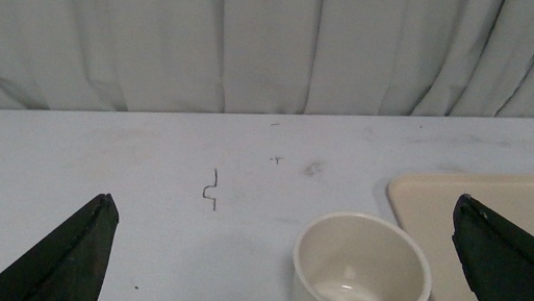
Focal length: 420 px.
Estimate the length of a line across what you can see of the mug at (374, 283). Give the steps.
Actual size ≈ 9.0 cm
Edges: (293, 283), (430, 283)
Apparent size = 430 - 293 = 137 px
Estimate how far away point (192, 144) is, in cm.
55.4
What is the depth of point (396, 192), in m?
0.475
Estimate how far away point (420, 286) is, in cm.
27.9
